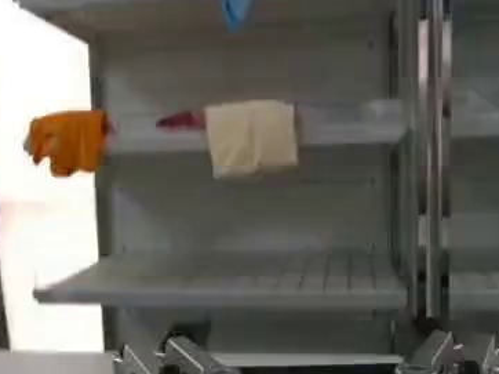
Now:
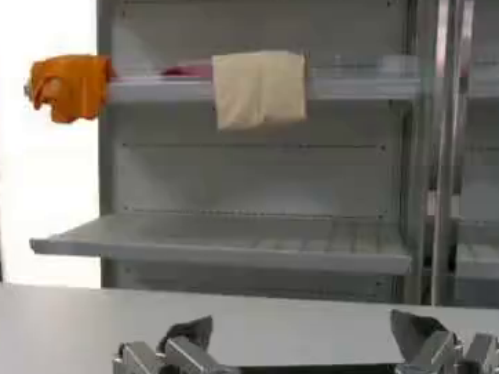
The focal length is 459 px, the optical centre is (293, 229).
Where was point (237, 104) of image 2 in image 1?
[232, 152]
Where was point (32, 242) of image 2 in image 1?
[35, 293]
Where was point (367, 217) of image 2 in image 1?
[361, 249]
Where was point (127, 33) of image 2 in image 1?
[120, 82]
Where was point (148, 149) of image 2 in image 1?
[144, 193]
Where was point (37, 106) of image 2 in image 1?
[37, 161]
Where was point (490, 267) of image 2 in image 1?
[482, 298]
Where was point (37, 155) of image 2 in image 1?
[34, 200]
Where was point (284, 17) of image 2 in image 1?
[272, 61]
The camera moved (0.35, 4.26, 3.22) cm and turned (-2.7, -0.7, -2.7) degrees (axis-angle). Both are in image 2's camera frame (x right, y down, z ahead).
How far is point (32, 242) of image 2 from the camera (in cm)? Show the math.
Match in image 1: (35, 293)
Lens distortion: small
Corrected for the turn = (35, 293) rotated by (2.7, 0.7, 2.7) degrees = (41, 259)
Disparity in y = 259 − 242 = 17 px
Pixels from centre = 259 − 229 = 30 px
Depth = (focal length × move down − pixels from centre × move ahead) / disparity = (459 × 4.26 − 30 × 3.22) / 17 = (1955.34 − 96.6) / 17 = 1858.74 / 17 = 109.3 cm
